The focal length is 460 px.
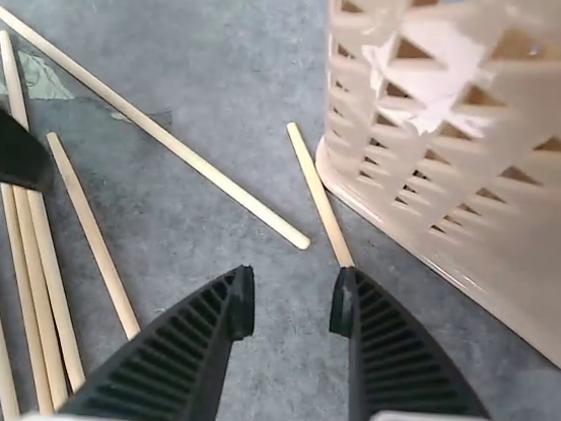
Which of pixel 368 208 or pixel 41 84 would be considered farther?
pixel 41 84

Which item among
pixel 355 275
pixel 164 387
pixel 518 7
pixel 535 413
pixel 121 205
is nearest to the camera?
pixel 518 7

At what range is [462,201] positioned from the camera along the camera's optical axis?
0.411 ft

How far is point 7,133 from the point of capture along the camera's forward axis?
161 millimetres

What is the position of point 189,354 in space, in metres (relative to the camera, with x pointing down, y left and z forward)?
(0.030, 0.019, 0.096)

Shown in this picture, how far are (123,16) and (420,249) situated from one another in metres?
0.183

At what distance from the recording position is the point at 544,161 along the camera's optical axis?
87 millimetres

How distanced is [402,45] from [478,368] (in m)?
0.142

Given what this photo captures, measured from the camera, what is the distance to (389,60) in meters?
0.097

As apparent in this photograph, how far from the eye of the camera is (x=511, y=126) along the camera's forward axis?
0.279 feet

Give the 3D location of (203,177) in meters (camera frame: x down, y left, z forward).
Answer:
(-0.015, 0.035, 0.208)

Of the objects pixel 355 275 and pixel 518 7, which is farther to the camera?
pixel 355 275

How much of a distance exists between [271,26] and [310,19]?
0.020m

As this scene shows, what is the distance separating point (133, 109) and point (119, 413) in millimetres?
167

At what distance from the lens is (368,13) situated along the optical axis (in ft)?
0.293

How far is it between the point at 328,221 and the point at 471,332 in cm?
7.3

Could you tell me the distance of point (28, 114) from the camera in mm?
223

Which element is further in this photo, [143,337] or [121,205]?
[121,205]

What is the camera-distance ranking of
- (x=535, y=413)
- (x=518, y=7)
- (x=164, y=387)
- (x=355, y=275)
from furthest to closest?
(x=535, y=413) > (x=355, y=275) > (x=164, y=387) > (x=518, y=7)

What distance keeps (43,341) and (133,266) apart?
46 mm

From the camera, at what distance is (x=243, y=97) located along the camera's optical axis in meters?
0.217

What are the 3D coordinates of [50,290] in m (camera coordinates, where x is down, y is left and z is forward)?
(0.034, 0.097, 0.197)

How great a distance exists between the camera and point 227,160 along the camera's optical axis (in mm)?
210
